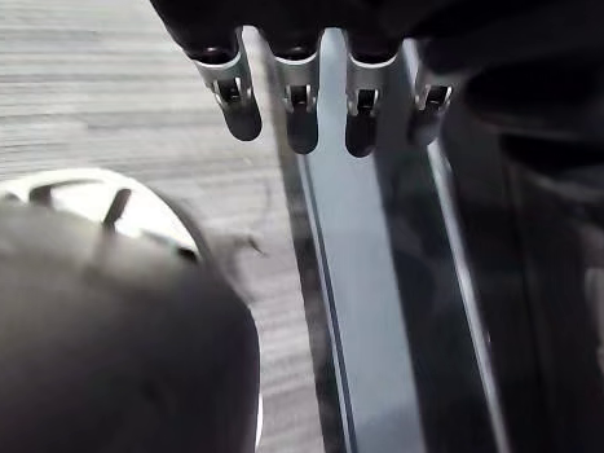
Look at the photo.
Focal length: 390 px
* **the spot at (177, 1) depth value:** 3 inches
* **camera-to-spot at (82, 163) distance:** 23 inches
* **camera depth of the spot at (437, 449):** 20 inches
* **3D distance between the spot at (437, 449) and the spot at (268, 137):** 21 inches
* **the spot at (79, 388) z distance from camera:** 5 inches
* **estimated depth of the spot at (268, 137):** 26 inches
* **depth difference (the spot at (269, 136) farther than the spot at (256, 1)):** 23 inches
